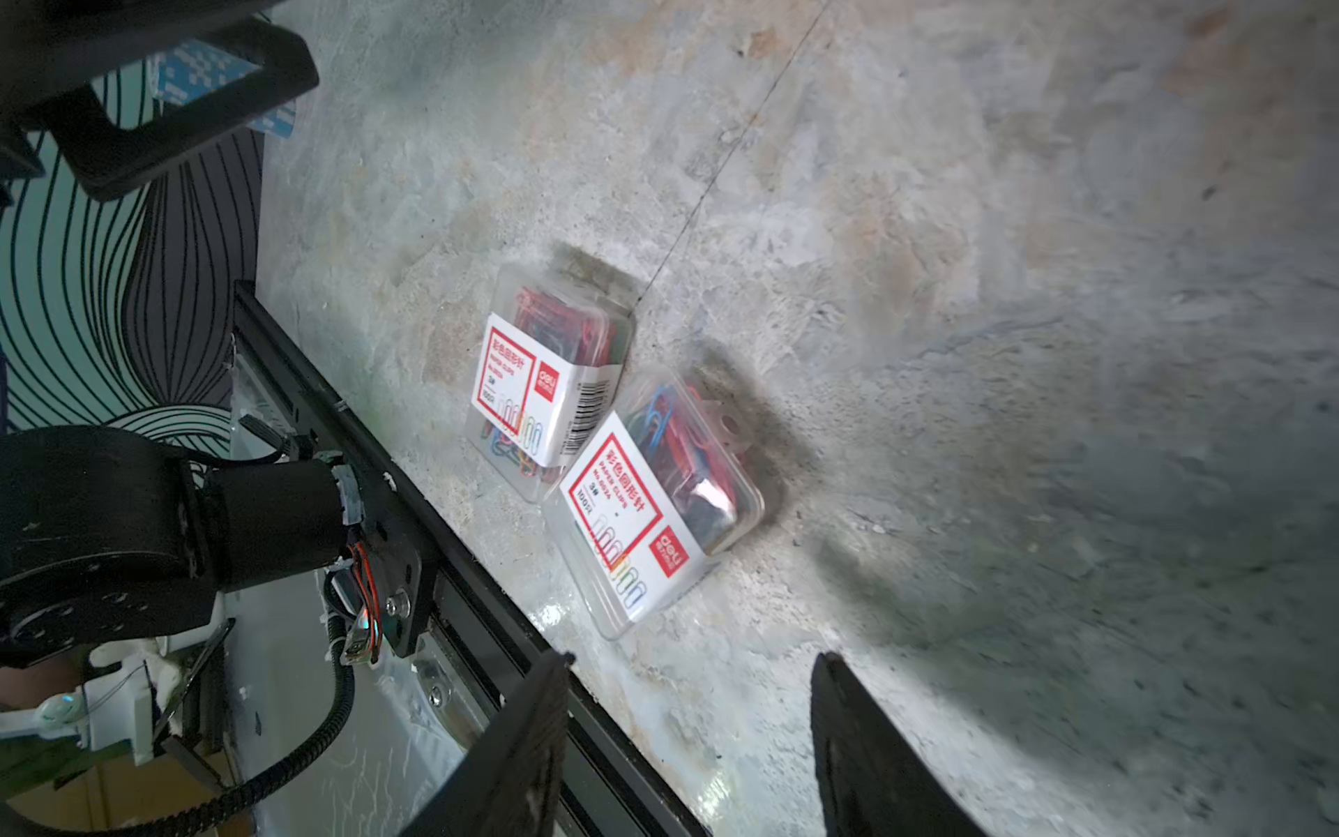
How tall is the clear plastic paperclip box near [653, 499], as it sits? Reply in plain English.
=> I'd say 2.5 centimetres.
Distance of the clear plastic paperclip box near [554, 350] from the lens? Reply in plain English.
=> The depth is 15.9 centimetres.
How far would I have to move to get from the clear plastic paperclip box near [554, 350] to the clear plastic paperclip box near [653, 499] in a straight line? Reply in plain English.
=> approx 6.1 centimetres
